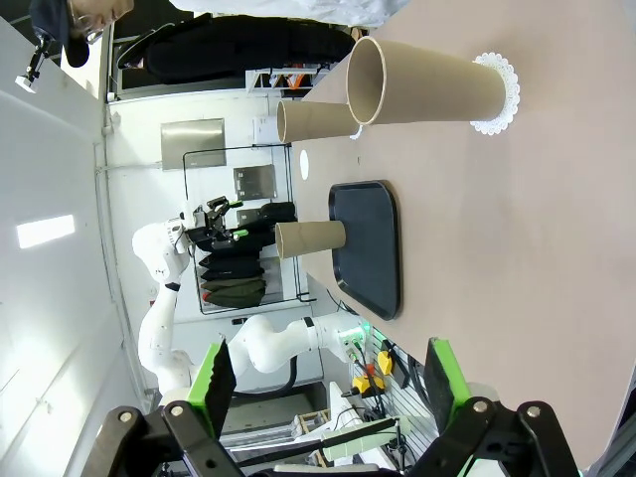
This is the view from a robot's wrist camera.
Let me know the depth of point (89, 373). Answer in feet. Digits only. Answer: 8.9
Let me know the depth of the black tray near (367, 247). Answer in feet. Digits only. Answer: 2.4
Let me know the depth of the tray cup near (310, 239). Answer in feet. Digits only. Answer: 2.7
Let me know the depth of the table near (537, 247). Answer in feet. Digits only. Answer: 1.1
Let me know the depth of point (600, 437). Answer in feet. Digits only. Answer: 0.8
